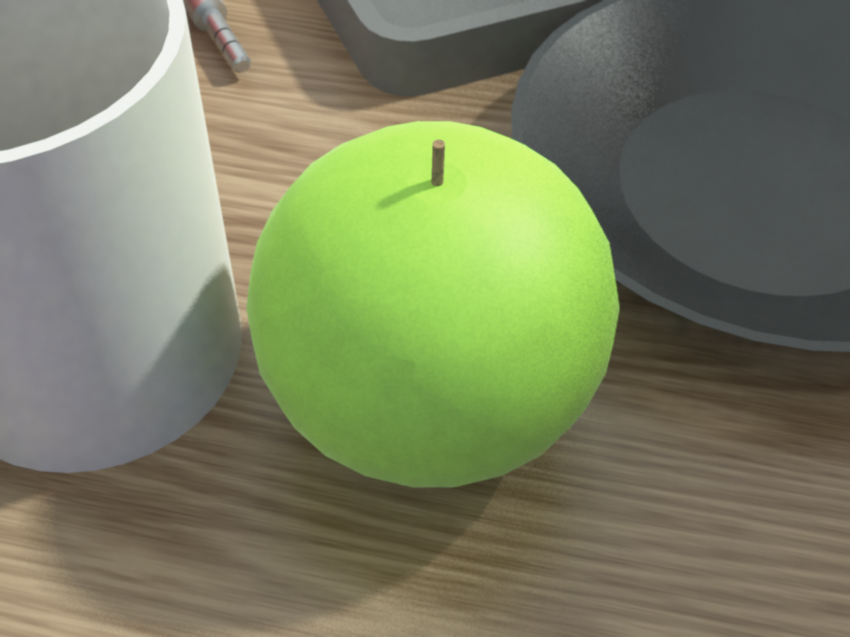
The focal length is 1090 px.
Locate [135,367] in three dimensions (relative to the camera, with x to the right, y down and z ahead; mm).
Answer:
(-64, 11, 240)

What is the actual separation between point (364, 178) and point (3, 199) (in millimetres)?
69

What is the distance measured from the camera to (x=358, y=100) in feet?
1.146

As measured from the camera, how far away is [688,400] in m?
0.278

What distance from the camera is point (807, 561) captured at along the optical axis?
0.822ft

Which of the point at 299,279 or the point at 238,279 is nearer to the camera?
the point at 299,279

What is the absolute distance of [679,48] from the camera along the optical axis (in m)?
0.350

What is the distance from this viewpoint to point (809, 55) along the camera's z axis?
0.350 meters

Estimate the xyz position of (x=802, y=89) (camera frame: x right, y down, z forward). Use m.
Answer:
(0.120, -0.073, 0.348)

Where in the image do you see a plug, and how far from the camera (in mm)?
(219, 30), 356 mm

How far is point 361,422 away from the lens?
0.217 metres

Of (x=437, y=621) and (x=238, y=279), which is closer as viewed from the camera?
(x=437, y=621)

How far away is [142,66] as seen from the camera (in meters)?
0.251

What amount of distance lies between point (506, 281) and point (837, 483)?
0.363 feet

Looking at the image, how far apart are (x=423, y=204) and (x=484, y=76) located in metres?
0.155

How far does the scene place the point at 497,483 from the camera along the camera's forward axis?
26.2cm

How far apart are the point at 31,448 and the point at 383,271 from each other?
0.103m

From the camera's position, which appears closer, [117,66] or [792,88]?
[117,66]
